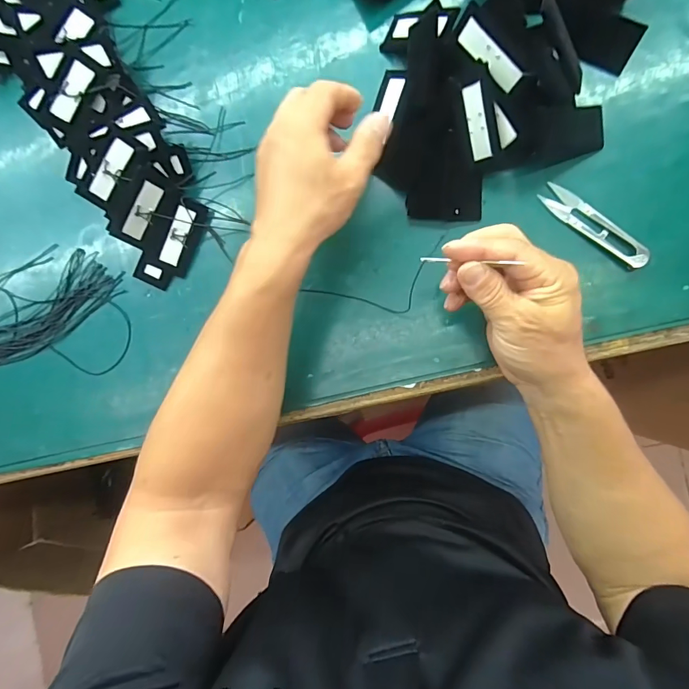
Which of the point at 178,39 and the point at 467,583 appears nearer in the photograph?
the point at 467,583

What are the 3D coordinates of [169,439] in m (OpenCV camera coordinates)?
(-0.123, 0.069, 0.300)

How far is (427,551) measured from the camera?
1.128 feet

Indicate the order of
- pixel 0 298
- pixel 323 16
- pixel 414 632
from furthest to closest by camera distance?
1. pixel 0 298
2. pixel 323 16
3. pixel 414 632

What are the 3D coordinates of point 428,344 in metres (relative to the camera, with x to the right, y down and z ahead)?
(0.079, 0.001, 0.375)

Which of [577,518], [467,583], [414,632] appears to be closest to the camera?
[414,632]

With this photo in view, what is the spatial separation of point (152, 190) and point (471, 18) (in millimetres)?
300

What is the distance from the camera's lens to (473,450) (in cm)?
54.5

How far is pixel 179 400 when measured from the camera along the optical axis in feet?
1.012

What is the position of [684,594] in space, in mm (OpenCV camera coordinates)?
(255, 187, 286)

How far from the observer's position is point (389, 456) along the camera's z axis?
0.588 meters

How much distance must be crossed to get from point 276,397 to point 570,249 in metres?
0.282

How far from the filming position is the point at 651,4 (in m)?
0.355

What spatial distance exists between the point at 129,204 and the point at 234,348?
0.667ft

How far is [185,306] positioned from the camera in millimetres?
429

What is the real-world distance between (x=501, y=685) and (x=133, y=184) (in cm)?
45.7

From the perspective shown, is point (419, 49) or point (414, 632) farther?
point (419, 49)

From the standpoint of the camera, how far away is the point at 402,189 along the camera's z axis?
38.4 centimetres

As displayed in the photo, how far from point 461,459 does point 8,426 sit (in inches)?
20.93

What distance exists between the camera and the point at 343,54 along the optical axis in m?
0.412

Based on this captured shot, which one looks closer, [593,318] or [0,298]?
[593,318]

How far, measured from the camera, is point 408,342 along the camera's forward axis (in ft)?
1.243

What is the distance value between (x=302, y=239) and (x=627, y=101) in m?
0.307
